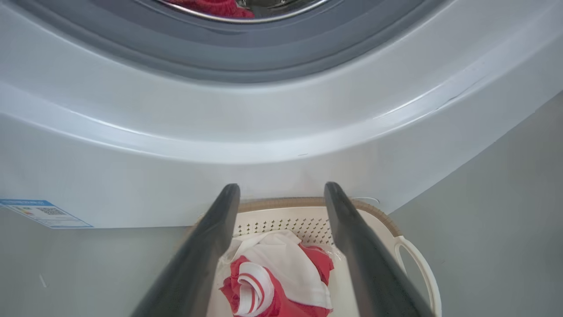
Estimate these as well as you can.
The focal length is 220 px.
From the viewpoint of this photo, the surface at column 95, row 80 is 15.9 centimeters away.
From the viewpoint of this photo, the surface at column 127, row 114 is 18.7 centimeters away.
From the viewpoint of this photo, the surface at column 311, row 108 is 20.4 centimeters away.
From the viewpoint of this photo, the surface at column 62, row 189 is 25.2 centimeters away.
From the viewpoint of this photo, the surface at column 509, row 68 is 15.8 centimeters away.
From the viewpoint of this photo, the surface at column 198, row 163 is 22.9 centimeters away.
